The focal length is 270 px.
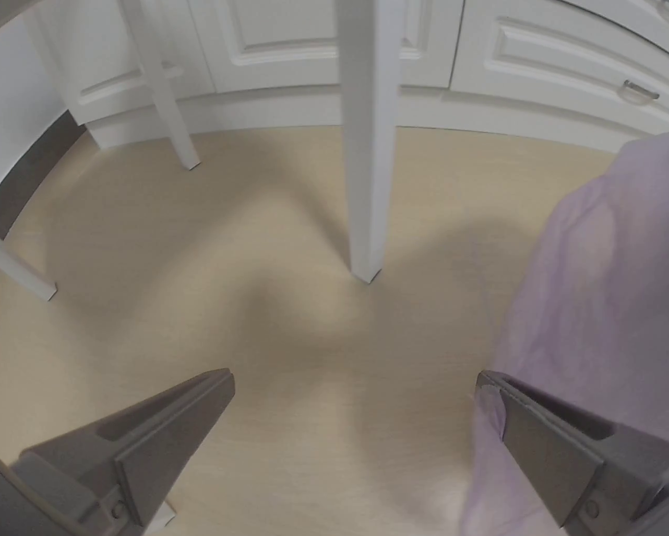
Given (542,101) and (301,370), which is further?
(542,101)

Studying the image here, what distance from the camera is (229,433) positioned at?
227 mm

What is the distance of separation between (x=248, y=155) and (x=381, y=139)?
1.179ft

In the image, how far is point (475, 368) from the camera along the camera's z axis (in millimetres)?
239

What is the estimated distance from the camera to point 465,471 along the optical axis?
0.194 metres

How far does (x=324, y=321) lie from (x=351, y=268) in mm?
62

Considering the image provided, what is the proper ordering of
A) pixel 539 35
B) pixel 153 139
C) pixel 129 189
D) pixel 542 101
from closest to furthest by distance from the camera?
1. pixel 539 35
2. pixel 542 101
3. pixel 129 189
4. pixel 153 139

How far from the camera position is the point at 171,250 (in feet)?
1.121

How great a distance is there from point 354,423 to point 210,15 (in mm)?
554

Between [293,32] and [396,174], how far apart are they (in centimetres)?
26.9

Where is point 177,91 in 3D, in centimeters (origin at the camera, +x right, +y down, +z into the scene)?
(-29.3, -31.4, 39.4)

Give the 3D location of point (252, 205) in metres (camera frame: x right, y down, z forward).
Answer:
(-0.117, -0.088, 0.371)

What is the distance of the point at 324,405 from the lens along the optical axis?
237 millimetres

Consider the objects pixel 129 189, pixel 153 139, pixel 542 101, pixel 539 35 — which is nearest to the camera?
pixel 539 35

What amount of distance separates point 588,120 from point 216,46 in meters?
0.697

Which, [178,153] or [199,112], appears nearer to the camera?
[178,153]

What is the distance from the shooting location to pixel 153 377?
256mm

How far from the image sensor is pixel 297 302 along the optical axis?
0.291 metres

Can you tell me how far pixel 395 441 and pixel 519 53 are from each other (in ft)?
1.773

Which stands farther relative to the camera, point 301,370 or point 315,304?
point 315,304

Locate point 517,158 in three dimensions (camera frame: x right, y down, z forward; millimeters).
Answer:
(323, -190, 392)

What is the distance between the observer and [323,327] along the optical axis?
27.5 centimetres

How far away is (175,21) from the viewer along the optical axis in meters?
0.284
